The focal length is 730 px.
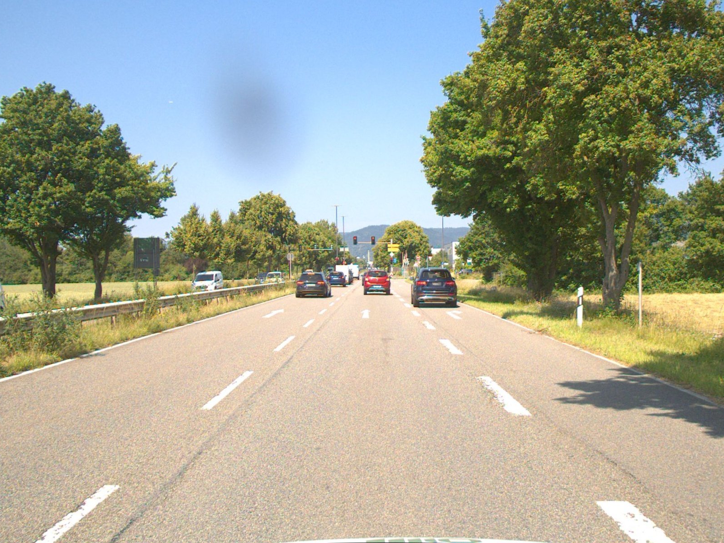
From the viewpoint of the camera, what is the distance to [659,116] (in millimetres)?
18392

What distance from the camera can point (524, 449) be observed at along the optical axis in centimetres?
635

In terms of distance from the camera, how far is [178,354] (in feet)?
44.7

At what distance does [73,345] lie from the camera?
1350 centimetres

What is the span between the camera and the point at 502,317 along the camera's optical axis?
2417 cm

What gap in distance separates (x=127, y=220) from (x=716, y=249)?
49132 mm

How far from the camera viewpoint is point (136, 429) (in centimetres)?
709

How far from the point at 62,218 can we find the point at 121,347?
3255 centimetres

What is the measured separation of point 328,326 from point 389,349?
588 centimetres

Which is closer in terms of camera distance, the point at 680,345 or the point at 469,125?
the point at 680,345

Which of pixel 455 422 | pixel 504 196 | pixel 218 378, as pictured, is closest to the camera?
pixel 455 422

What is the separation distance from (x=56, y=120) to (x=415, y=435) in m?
44.3

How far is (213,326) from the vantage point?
20.3m

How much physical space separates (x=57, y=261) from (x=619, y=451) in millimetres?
48486

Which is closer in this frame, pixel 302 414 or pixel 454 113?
pixel 302 414

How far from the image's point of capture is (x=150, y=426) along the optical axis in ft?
23.9

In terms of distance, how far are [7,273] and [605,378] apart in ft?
67.7

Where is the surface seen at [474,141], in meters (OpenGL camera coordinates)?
(4.62, 5.06, -29.69)

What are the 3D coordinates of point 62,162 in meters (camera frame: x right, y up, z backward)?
(-18.13, 6.29, -44.81)

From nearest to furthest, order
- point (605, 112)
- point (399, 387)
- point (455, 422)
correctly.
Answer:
point (455, 422) → point (399, 387) → point (605, 112)

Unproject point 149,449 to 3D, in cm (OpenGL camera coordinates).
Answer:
(-183, -146, -638)

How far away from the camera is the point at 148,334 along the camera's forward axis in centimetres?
1746
